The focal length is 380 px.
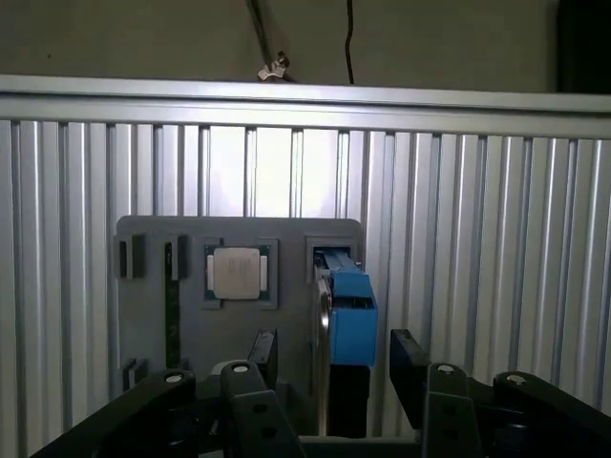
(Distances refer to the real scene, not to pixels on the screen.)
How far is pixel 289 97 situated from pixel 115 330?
9.90 inches

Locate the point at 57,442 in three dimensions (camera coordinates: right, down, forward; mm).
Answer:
(-50, 42, 75)

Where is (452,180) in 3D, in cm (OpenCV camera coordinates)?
(12.6, -4.5, 32.3)

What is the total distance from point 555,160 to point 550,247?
0.249 feet

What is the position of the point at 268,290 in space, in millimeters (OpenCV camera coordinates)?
(-31, 47, 311)

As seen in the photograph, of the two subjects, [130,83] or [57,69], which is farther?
[57,69]

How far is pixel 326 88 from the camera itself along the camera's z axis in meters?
0.315

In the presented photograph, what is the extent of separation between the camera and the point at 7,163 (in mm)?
318

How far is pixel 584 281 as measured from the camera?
0.332 m

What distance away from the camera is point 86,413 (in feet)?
1.096

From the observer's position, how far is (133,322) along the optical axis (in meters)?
0.321

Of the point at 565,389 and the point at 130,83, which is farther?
the point at 565,389

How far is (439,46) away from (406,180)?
975mm

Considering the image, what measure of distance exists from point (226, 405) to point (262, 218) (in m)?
0.231

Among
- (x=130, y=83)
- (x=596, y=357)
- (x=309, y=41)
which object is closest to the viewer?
(x=130, y=83)

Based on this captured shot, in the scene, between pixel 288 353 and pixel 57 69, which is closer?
pixel 288 353

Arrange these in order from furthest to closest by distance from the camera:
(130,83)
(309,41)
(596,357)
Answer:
(309,41)
(596,357)
(130,83)

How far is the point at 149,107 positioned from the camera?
1.036ft

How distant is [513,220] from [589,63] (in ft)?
3.363

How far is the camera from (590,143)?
0.324 m

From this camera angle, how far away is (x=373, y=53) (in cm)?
109.3

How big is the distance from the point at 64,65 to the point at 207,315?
1141 millimetres

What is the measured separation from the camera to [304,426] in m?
0.332
